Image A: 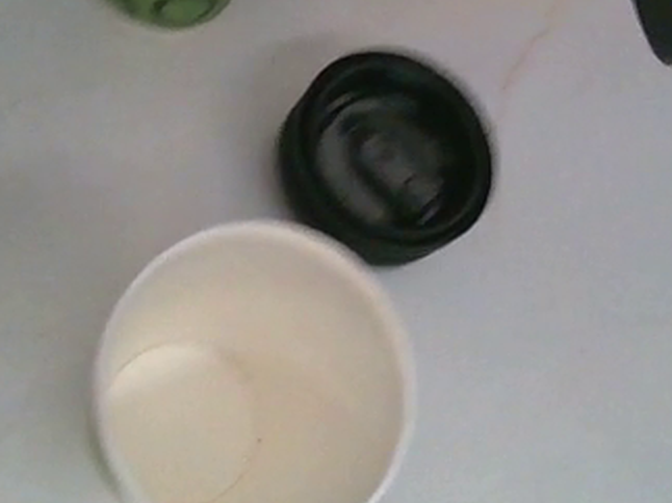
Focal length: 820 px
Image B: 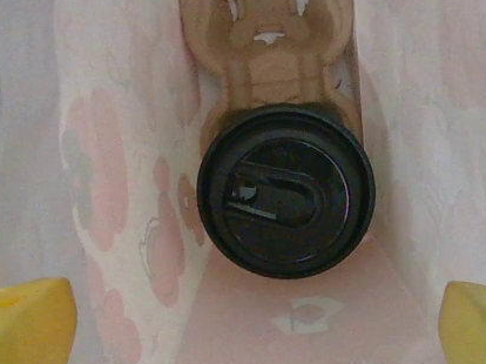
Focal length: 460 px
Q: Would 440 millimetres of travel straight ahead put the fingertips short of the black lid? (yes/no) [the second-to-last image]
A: no
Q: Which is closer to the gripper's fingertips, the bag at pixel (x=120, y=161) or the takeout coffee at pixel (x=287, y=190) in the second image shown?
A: the bag
